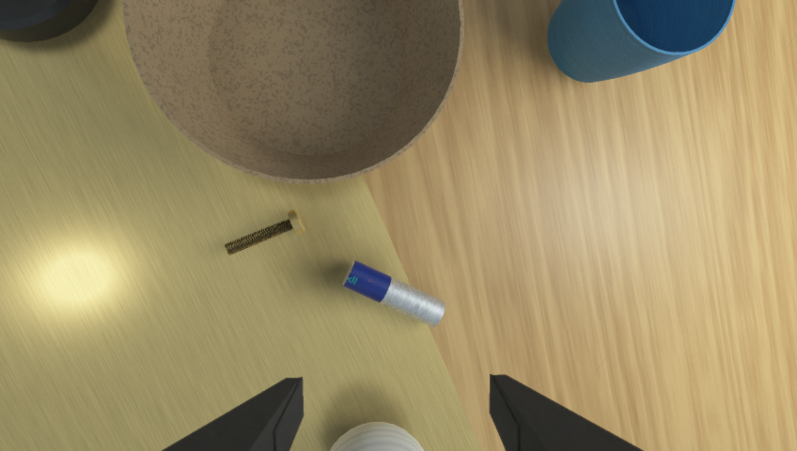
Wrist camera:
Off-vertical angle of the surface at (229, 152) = 15°
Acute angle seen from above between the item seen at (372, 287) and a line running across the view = 26°
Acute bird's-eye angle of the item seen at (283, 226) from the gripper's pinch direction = 22°
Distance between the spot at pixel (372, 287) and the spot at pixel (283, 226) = 0.065 meters
